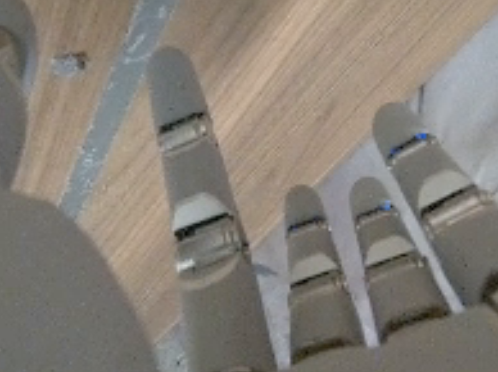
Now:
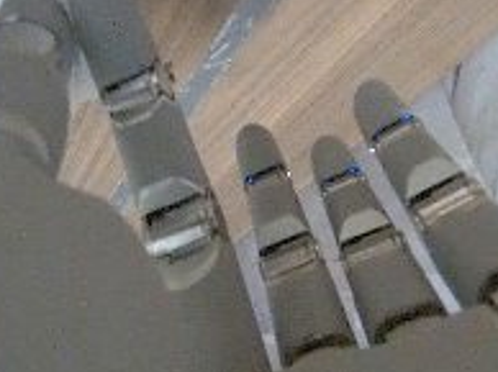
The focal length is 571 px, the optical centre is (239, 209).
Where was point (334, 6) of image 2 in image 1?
[256, 1]
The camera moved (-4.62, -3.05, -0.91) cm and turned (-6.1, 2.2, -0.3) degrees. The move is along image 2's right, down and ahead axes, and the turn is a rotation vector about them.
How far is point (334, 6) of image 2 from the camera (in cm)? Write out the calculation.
In image 1: (256, 1)
Lens distortion: small, but non-square pixels can throw off triangulation
Depth by eye ≈ 26.7 cm
